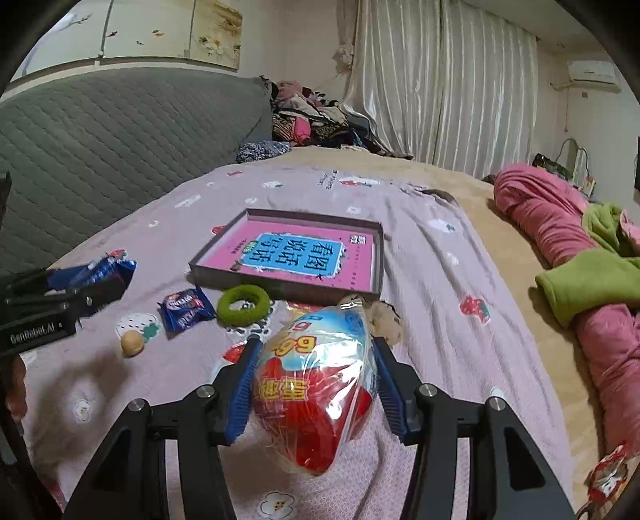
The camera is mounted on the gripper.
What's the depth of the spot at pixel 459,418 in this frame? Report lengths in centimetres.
6.1

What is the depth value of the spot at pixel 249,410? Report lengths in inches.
3.3

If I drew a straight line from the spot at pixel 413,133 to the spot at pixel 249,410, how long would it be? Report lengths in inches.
109.8

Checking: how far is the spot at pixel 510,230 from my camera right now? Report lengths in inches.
24.3

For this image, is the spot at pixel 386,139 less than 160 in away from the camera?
Yes.

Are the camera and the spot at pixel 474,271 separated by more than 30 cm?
Yes.

